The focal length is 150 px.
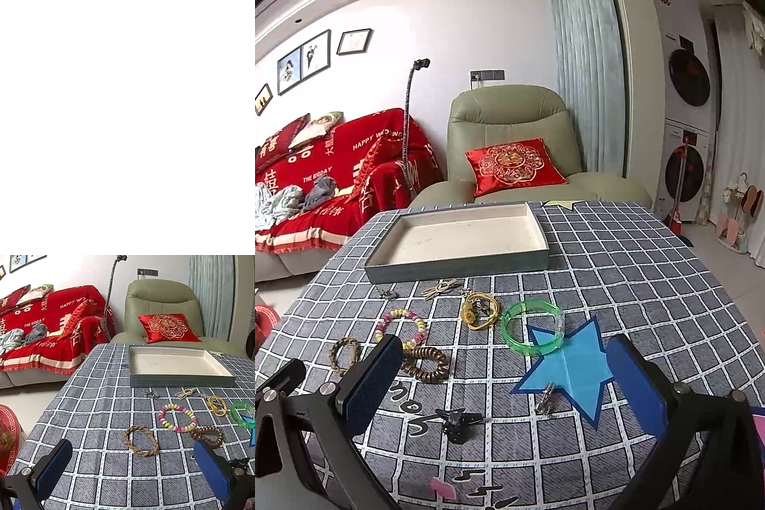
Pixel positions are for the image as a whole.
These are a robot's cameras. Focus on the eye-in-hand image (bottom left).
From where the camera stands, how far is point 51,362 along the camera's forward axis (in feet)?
3.38

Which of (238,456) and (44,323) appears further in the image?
(44,323)

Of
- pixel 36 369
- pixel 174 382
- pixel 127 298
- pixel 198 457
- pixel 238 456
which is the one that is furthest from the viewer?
pixel 127 298

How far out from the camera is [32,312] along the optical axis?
1.35 meters

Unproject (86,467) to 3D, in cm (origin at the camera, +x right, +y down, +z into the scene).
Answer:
(-5.9, 11.7, 17.5)

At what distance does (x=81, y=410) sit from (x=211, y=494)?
0.27 metres

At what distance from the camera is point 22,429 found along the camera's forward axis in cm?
51.9

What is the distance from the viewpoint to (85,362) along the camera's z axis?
455 mm

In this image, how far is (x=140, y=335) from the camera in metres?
1.17

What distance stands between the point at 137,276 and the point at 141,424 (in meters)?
1.89

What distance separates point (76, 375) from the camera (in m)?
0.39

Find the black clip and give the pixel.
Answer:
(239,462)

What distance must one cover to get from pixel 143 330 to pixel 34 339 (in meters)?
1.07

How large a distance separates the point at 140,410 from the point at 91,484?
0.534 feet

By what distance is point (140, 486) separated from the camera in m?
0.15

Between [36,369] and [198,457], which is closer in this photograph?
[198,457]

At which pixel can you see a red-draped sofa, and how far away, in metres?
[56,351], 1.018 metres

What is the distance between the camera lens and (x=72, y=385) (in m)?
0.35

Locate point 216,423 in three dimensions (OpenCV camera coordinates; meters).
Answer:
(0.168, 0.075, 0.233)
